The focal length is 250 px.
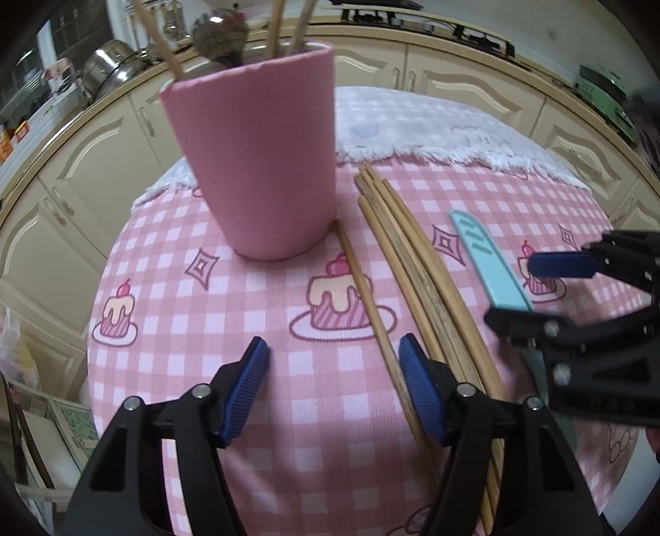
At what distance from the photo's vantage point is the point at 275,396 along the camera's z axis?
0.110 meters

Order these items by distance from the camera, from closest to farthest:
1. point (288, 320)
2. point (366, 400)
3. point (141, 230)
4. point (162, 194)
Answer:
1. point (366, 400)
2. point (288, 320)
3. point (141, 230)
4. point (162, 194)

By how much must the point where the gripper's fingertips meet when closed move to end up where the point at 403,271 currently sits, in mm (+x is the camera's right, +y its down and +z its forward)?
(40, -37, 10)

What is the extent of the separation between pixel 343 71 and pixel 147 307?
33.13 inches

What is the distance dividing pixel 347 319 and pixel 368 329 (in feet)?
0.040

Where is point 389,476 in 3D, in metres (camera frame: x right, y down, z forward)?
(0.026, 0.092, 0.088)

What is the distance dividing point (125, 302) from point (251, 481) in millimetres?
143

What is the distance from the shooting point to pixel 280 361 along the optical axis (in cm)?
11.9

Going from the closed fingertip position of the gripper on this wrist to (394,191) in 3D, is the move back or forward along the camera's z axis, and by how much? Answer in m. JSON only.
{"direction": "forward", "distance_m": 0.043}

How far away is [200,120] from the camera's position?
0.070 m

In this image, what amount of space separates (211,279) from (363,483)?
0.140m

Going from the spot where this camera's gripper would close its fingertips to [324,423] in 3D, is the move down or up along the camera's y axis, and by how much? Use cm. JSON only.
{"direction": "down", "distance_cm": 3.3}

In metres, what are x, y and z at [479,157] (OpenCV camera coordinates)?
(0.142, -0.115, 0.198)

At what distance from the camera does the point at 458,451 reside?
1.91 inches

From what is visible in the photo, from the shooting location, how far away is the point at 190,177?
19.4cm

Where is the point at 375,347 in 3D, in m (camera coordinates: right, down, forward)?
(0.021, 0.035, 0.122)

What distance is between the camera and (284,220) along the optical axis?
12.4cm

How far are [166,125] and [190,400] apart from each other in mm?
1095

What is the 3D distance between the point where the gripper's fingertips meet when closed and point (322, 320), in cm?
1.3

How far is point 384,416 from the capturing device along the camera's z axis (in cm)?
10.4

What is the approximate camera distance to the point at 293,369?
11.7 centimetres

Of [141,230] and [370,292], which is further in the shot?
[141,230]

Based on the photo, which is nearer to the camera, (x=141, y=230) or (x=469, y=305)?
(x=469, y=305)

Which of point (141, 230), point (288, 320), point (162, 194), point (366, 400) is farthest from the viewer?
point (162, 194)

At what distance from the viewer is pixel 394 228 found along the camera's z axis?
15.5cm

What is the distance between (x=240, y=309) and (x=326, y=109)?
0.360ft

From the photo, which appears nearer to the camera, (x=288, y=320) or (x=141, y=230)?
(x=288, y=320)
